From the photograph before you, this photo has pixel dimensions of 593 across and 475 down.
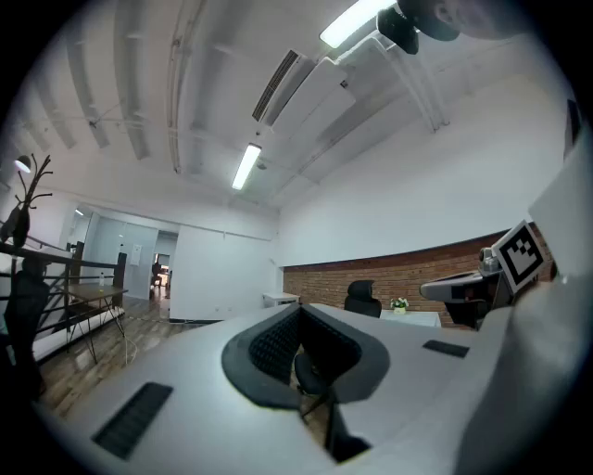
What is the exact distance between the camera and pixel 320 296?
234.6 cm

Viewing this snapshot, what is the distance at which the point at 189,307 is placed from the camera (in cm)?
225.7

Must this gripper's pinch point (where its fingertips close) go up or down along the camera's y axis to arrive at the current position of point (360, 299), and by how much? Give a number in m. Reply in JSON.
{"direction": "down", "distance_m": 0.490}

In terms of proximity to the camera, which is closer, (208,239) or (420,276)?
(420,276)

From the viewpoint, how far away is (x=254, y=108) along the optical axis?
156.0 centimetres

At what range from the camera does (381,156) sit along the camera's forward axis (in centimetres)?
163.1

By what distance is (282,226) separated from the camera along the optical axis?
370.4 cm

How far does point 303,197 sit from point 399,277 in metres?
2.433

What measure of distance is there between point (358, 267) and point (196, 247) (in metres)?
3.125

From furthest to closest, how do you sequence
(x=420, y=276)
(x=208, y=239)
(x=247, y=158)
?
1. (x=208, y=239)
2. (x=247, y=158)
3. (x=420, y=276)

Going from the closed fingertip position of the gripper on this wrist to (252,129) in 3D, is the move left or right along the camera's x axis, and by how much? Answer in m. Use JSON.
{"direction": "left", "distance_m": 0.744}

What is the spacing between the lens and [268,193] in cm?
346.5

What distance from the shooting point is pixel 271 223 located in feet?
12.484

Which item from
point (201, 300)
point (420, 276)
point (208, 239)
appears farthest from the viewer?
point (208, 239)

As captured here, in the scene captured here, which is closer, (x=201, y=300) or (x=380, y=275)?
(x=380, y=275)

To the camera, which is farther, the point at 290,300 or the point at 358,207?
the point at 290,300

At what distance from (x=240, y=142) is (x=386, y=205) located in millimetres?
2580

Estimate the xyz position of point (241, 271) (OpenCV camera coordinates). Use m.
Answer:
(-1.298, 0.831, 3.066)

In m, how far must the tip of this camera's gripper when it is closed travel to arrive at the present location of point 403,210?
1.755

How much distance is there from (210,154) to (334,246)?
2.933 m

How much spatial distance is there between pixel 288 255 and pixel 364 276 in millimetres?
1823

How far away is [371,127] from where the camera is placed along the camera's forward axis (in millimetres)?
1489

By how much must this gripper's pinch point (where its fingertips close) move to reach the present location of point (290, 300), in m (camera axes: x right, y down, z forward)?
(-0.143, 1.244, 2.547)

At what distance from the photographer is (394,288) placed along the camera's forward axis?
55.09 inches

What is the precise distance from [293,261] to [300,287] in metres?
0.576

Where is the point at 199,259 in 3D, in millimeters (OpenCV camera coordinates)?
(-2081, 505, 2609)

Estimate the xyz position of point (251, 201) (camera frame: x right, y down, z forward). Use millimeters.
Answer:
(-1223, -910, 3585)
